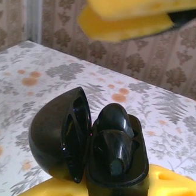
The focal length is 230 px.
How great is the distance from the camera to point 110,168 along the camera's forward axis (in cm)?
6.6

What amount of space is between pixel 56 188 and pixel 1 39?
31.24 inches

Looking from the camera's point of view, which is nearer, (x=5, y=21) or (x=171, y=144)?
(x=171, y=144)

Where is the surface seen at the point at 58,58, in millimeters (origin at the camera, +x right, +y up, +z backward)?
(-125, 128, -757)

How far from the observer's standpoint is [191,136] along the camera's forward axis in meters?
0.539

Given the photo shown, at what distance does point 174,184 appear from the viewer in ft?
0.230

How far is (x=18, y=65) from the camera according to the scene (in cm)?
68.1

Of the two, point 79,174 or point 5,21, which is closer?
point 79,174

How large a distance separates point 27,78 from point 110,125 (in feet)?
1.930

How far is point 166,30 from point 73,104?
9.8 centimetres

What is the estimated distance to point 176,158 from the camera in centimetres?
47.4

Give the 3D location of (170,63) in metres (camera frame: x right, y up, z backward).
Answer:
(0.230, 0.111, -0.721)

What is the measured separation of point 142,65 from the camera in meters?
0.766

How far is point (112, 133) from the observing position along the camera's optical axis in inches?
2.85

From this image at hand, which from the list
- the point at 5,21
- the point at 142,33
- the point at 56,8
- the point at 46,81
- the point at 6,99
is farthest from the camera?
the point at 56,8

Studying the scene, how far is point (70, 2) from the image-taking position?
0.770 m

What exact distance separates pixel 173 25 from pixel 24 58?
2.080 feet

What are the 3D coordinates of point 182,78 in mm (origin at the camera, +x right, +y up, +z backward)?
(271, 64, -727)

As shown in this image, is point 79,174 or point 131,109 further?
point 131,109

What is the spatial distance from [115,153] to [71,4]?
2.563 ft

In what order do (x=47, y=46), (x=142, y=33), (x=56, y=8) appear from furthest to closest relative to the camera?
(x=47, y=46), (x=56, y=8), (x=142, y=33)

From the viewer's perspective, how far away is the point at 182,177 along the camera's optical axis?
2.91 inches

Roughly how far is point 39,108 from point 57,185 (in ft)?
1.592
